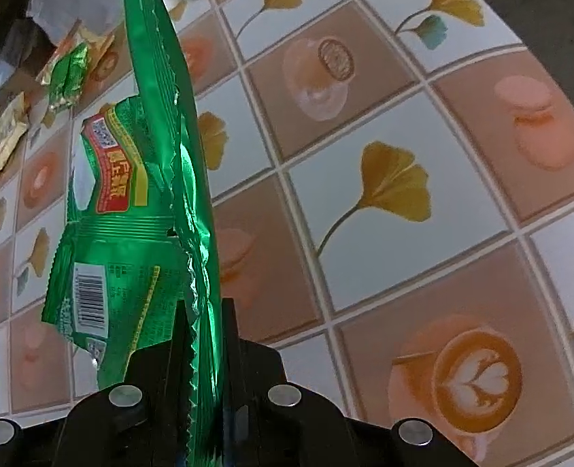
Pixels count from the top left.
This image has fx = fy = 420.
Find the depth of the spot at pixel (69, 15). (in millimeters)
About 1051 mm.

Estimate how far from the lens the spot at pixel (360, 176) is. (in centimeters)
About 20.9 cm.

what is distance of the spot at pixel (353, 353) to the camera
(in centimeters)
About 18.2 cm.

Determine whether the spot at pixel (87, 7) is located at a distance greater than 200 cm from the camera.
No.

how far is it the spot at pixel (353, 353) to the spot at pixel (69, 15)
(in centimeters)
About 133.6 cm.

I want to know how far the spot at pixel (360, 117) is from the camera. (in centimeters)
About 21.9 cm.

